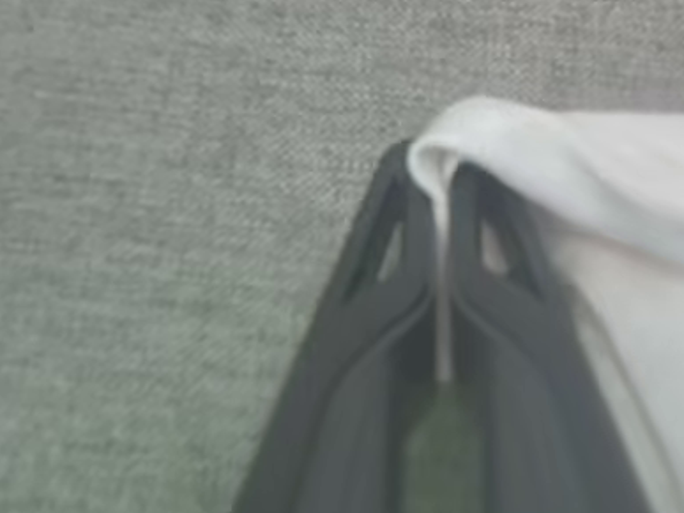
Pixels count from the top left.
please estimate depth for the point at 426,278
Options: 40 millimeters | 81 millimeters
81 millimeters
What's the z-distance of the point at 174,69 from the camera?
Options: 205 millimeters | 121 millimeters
121 millimeters
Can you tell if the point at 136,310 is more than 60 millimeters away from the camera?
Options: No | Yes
Yes
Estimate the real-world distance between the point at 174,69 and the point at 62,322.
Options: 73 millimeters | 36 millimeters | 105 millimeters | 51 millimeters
36 millimeters
